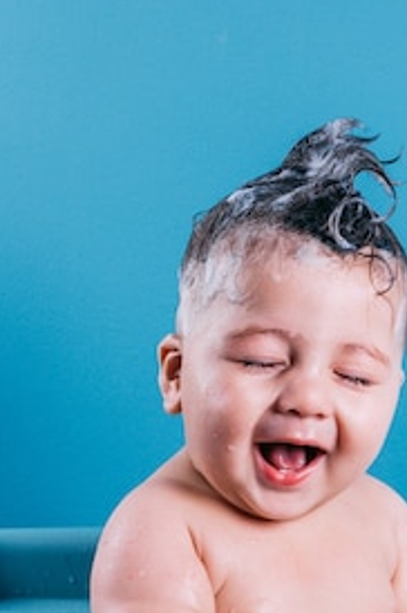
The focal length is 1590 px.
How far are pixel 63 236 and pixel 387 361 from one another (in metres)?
0.49

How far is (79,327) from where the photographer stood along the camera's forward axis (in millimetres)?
1475

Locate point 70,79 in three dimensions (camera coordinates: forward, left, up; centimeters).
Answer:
(148, 12, 21)

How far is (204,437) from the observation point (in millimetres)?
1050

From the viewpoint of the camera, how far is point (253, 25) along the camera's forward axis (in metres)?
1.47

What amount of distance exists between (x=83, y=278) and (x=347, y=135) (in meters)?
0.38

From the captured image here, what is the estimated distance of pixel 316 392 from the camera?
3.36ft

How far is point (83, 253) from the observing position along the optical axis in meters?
1.47

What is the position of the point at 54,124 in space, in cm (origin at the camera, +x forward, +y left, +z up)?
(148, 14, 17)

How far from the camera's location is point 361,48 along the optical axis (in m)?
1.46

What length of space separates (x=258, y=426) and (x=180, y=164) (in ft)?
1.60

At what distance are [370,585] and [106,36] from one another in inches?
23.7

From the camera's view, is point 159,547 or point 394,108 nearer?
point 159,547

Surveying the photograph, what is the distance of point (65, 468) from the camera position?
1489mm

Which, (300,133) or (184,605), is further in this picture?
(300,133)

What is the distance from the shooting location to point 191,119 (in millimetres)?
1474

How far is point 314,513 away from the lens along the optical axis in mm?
1132

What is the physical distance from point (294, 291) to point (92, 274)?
0.47 metres

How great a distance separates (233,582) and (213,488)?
0.07 m

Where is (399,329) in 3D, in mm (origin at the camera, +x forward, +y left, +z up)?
(1081, -133, -16)
